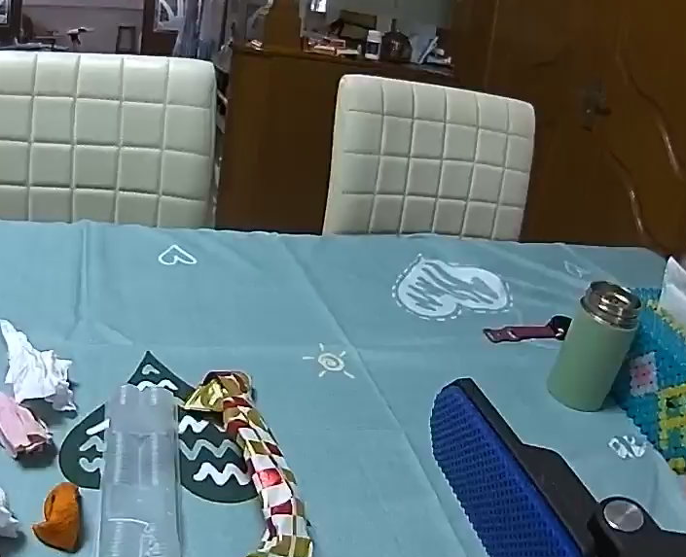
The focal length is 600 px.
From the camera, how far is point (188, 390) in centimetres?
45.1

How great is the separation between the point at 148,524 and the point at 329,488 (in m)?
0.13

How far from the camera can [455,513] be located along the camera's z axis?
0.39m

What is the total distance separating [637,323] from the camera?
50.7 cm

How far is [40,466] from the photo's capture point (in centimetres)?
33.9

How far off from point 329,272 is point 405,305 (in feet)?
0.32

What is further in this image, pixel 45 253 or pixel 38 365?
pixel 45 253

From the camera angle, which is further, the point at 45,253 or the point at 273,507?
the point at 45,253

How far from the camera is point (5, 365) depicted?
41.7cm

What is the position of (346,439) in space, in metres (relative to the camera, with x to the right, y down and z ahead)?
(0.007, 0.120, 0.442)

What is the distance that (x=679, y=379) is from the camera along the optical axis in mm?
478

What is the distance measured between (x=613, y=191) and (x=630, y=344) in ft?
4.14

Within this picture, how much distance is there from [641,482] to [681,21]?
133.9cm

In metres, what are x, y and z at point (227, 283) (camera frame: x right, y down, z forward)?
(-0.122, 0.005, 0.625)

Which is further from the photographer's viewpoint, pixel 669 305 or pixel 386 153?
pixel 386 153

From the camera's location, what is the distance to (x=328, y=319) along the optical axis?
60.0 cm

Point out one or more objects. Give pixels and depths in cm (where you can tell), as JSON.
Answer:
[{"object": "green flask", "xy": [593, 348], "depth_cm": 51.3}, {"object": "orange peel", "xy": [57, 513], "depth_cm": 28.5}, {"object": "clear plastic tray", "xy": [143, 494]}, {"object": "red-gold checked wrapper", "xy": [270, 479], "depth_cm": 33.3}]

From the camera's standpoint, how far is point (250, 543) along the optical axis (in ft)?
1.09
